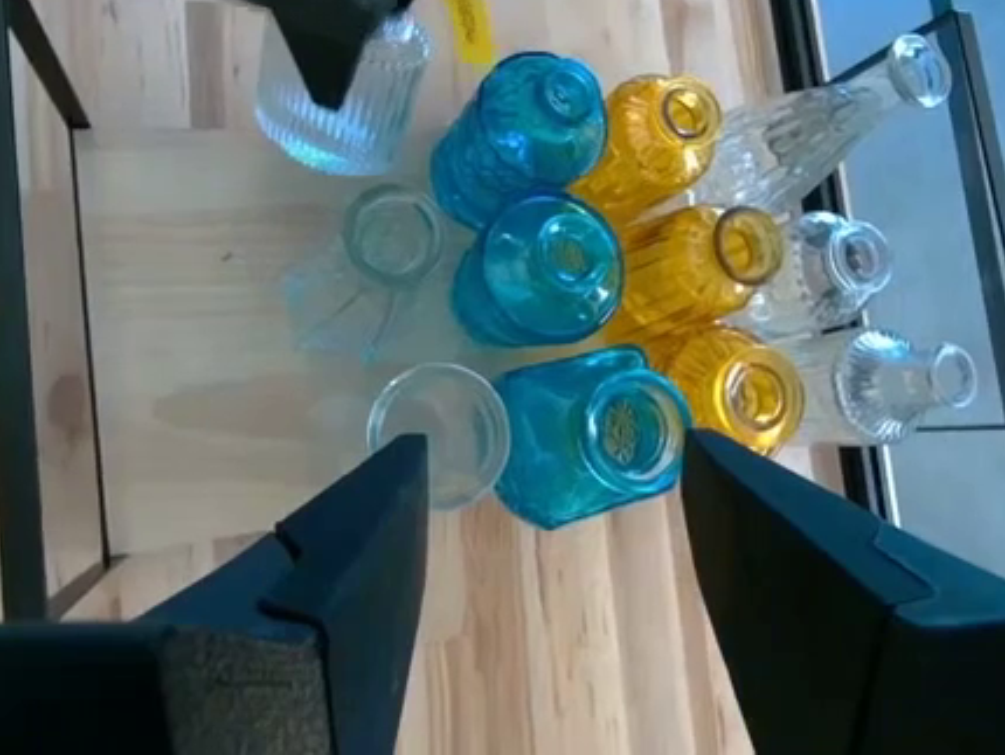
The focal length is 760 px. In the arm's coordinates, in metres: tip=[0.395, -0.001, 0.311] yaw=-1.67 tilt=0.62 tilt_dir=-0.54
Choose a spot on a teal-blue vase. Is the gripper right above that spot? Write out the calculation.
Teal-blue vase: pixel (599, 414)
Where the gripper would land: (331, 476)
Offset right in the image ~ 0.078 m
Offset up in the image ~ 0.023 m
Image right, in the arm's axes = (cos(yaw), sin(yaw)) = (cos(-1.67), sin(-1.67)) = (-0.099, -0.995)
Image up, in the arm's axes = (-sin(yaw), cos(yaw)) = (0.995, -0.099)
Move = offset right * image right + offset up * image up = 0.078 * (-0.099, -0.995) + 0.023 * (0.995, -0.099) = (0.015, -0.080) m
Target = tip + move = (0.395, -0.001) + (0.015, -0.080) = (0.410, -0.081) m
Length of the move = sqrt(0.015**2 + (-0.080)**2) = 0.081 m
Lined up (within 0.02 m)? 0.081 >= 0.02, so no
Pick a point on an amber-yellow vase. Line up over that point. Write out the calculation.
Amber-yellow vase: pixel (702, 253)
Where the gripper would land: (331, 476)
Offset right in the image ~ 0.142 m
Offset up in the image ~ 0.098 m
Image right, in the arm's axes = (cos(yaw), sin(yaw)) = (cos(-1.67), sin(-1.67)) = (-0.099, -0.995)
Image up, in the arm's axes = (-sin(yaw), cos(yaw)) = (0.995, -0.099)
Move = offset right * image right + offset up * image up = 0.142 * (-0.099, -0.995) + 0.098 * (0.995, -0.099) = (0.083, -0.151) m
Target = tip + move = (0.395, -0.001) + (0.083, -0.151) = (0.478, -0.152) m
Length of the move = sqrt(0.083**2 + (-0.151)**2) = 0.172 m
Lined up already (within 0.02 m)? 0.172 >= 0.02, so no
